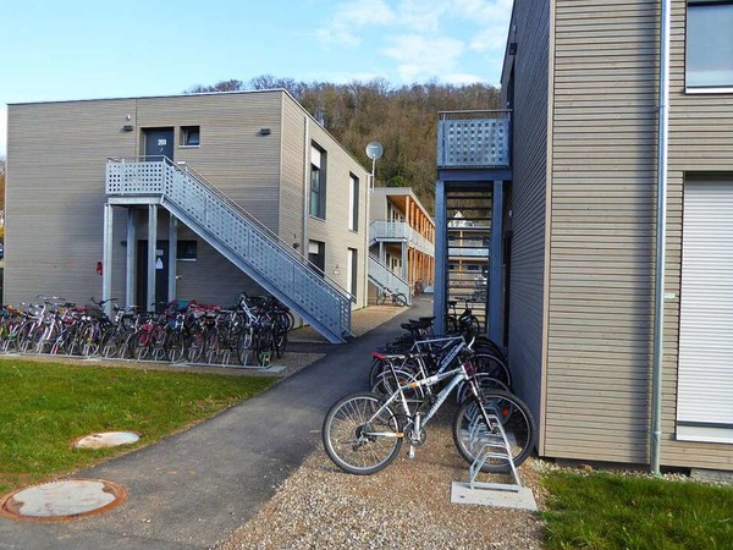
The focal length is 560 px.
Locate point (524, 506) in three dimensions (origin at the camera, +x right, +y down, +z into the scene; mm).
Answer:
(1180, 1728, 4206)

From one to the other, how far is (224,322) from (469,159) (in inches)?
212

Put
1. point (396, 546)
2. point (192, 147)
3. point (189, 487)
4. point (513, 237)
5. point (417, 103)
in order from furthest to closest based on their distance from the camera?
point (417, 103), point (192, 147), point (513, 237), point (189, 487), point (396, 546)

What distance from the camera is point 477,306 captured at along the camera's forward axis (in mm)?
24191

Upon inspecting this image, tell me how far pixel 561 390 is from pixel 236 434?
3.38m

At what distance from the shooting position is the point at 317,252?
19210 millimetres

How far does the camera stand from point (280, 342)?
1132 centimetres

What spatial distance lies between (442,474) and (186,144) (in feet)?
44.1

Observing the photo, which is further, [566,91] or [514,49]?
[514,49]

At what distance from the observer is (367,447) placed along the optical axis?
5010mm

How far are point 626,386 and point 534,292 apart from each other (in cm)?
136

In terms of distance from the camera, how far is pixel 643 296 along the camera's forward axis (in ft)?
16.7

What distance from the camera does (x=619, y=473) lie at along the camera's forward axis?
5024 millimetres

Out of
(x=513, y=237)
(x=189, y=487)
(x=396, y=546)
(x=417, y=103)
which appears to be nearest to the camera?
(x=396, y=546)

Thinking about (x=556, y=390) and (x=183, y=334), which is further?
(x=183, y=334)

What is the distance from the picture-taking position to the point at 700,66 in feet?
16.9

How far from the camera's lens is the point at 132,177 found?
45.4ft

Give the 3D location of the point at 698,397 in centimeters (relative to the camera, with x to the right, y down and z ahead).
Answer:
(301, 111, 513)

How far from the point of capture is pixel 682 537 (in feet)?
12.0

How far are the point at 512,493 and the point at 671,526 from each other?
1.11 m

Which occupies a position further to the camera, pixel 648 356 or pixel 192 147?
pixel 192 147

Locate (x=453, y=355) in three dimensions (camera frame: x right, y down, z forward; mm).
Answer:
(880, 807, 5690)

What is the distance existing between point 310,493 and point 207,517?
32.2 inches
